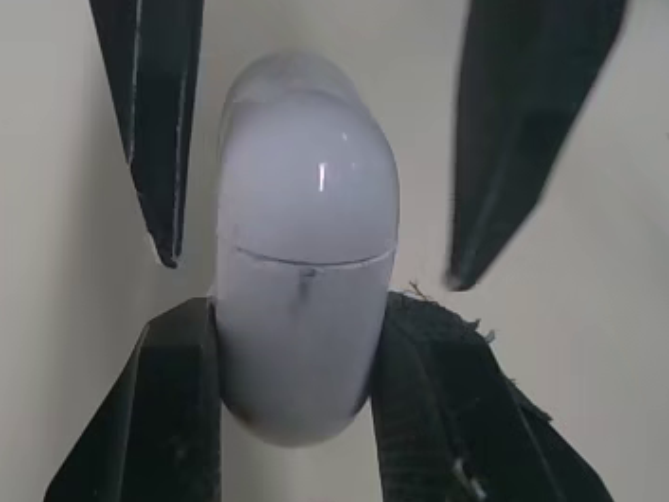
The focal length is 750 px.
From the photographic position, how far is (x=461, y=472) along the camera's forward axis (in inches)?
2.60

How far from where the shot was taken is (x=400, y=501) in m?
0.077

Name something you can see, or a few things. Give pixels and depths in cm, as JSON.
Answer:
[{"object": "earbud case", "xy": [304, 271], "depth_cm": 7.5}]

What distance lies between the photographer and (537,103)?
0.098 metres

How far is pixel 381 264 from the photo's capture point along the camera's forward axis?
7.8cm

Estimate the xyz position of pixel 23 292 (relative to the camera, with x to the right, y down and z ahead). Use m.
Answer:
(-0.081, 0.011, 0.186)

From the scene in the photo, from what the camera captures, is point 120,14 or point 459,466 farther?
point 120,14

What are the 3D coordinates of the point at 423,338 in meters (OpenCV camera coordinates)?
(0.009, 0.009, 0.077)

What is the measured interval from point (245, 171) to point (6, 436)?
0.120 m

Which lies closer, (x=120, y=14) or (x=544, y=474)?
(x=544, y=474)

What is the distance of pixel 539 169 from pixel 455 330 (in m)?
0.033

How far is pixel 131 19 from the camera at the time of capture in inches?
3.73

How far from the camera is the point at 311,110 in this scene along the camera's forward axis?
0.076 m

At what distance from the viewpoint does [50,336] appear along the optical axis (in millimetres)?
178

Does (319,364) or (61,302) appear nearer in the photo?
(319,364)

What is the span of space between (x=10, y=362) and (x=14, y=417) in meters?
0.015

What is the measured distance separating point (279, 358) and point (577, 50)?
5.4 centimetres

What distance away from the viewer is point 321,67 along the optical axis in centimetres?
8.6
